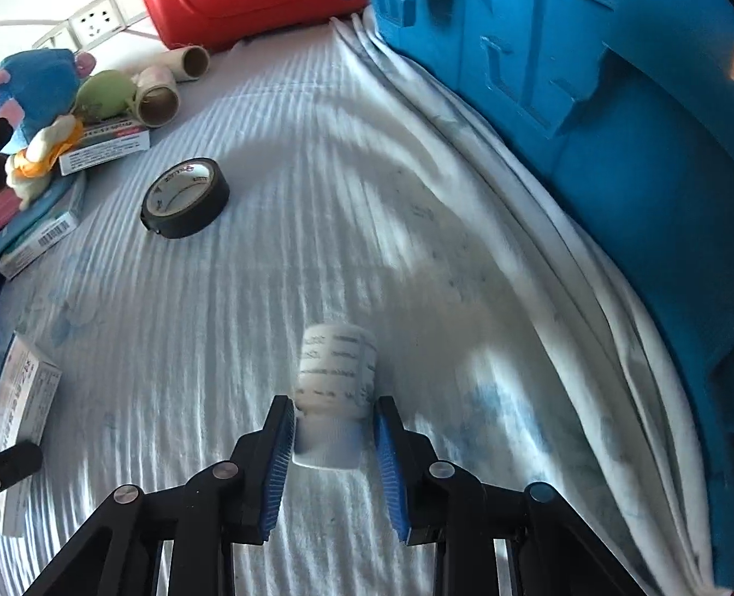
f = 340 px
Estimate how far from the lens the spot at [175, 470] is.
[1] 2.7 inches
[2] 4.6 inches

2

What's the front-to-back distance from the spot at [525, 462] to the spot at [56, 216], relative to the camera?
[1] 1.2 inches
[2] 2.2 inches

2

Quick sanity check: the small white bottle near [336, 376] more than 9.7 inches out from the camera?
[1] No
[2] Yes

1

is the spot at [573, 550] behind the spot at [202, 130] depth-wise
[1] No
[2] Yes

1

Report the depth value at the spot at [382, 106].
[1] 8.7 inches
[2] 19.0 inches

1

